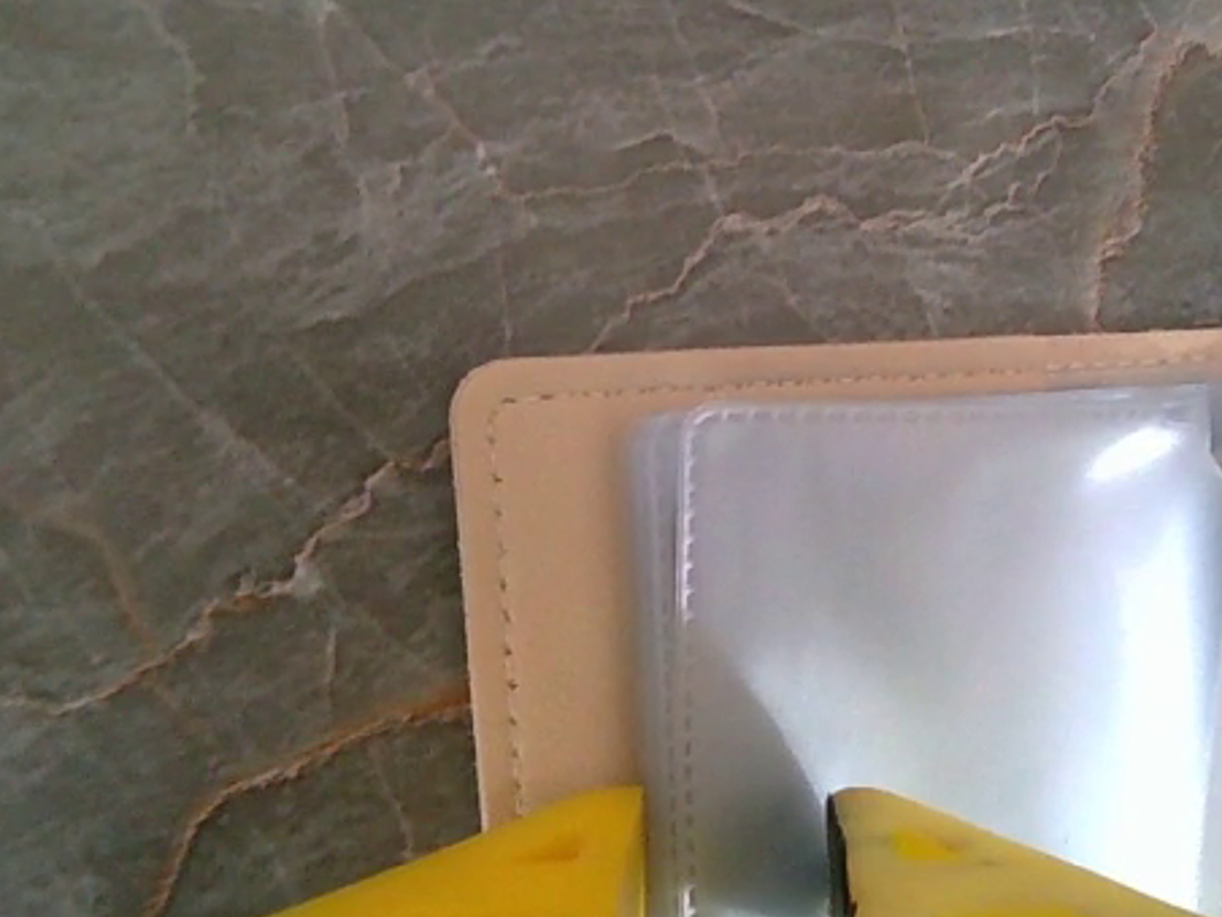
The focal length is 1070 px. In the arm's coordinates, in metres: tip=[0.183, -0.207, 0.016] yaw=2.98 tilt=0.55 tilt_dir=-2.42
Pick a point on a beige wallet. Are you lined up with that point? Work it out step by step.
Beige wallet: at (547, 591)
Where the gripper would land: (736, 836)
Error right in the picture ≈ -0.017 m
Error up in the picture ≈ 0.024 m
Picture right, in the arm's axes = (cos(yaw), sin(yaw)) = (cos(2.98), sin(2.98)) = (-0.987, 0.161)
Picture up, in the arm's axes = (-sin(yaw), cos(yaw)) = (-0.161, -0.987)
Move = error right × picture right + error up × picture up = -0.017 × (-0.987, 0.161) + 0.024 × (-0.161, -0.987) = (0.013, -0.026) m
New position = tip + move = (0.183, -0.207) + (0.013, -0.026) = (0.196, -0.233) m
Distance to move = √(0.013² + (-0.026)²) = 0.029 m
Lined up (within 0.02 m)? 0.029 ≥ 0.02, so no
